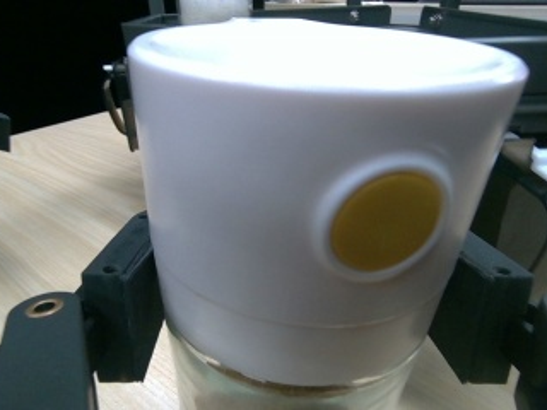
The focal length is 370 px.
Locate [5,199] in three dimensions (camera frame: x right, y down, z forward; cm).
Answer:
(-23.3, -0.5, 30.9)

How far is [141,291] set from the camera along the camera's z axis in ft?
0.243

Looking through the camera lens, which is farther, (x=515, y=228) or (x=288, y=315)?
(x=515, y=228)

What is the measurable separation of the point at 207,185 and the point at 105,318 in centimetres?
3.9

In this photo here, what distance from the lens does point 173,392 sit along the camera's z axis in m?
0.161

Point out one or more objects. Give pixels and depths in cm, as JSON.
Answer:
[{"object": "cap", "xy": [294, 171], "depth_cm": 4.7}]

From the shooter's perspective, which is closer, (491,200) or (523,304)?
(523,304)

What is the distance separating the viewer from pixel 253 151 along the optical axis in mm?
46

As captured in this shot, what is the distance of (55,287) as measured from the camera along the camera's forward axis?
21.5 centimetres

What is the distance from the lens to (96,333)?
0.224 feet

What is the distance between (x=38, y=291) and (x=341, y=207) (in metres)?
0.226

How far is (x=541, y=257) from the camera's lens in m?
0.132

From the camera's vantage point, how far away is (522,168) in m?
0.139

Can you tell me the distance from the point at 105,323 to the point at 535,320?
7.9cm

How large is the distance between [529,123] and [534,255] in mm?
55

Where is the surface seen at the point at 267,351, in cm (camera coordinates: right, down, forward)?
(-0.1, 2.4, 6.2)

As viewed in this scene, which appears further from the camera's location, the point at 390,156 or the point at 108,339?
the point at 108,339

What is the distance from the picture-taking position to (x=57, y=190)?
0.326 metres
